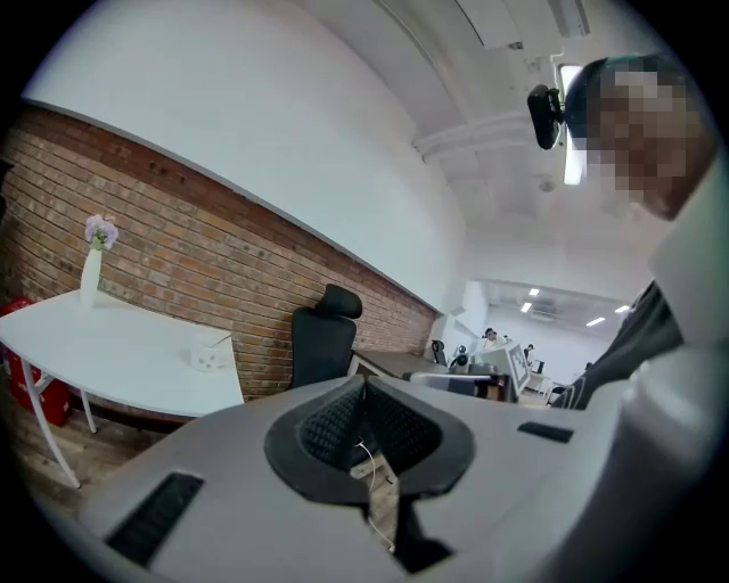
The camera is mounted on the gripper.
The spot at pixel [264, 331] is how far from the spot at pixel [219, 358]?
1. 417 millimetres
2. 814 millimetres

1.

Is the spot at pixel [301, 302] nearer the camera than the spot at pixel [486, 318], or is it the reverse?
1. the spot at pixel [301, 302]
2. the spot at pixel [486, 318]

1.

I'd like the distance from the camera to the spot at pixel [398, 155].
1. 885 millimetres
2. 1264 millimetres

2.

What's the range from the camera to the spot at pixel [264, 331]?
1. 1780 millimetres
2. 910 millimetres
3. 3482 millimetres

2.

